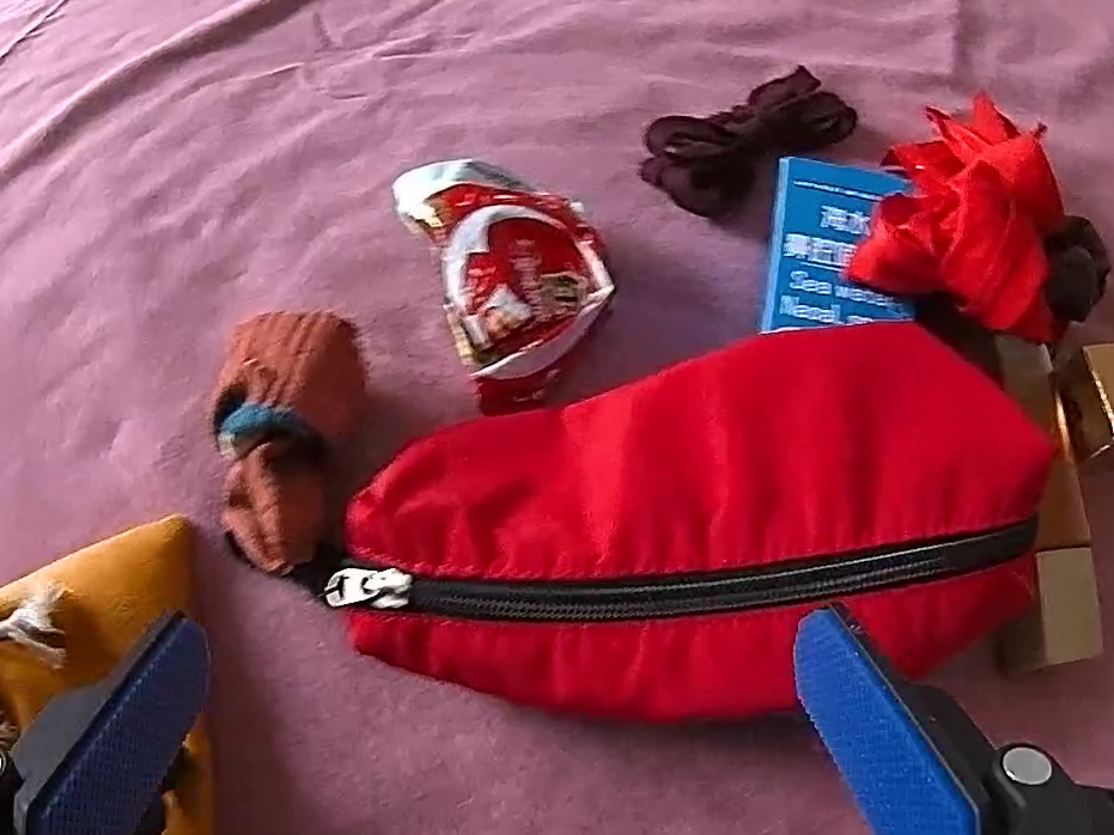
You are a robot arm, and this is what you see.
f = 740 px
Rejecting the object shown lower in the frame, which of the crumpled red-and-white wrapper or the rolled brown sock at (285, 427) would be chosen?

the crumpled red-and-white wrapper

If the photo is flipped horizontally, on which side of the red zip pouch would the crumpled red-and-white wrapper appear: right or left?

right

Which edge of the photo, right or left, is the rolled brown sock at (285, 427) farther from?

right

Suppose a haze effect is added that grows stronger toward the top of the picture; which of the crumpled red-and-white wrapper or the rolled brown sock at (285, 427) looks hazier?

the crumpled red-and-white wrapper

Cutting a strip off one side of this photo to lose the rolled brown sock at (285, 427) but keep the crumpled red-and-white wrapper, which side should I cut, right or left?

left

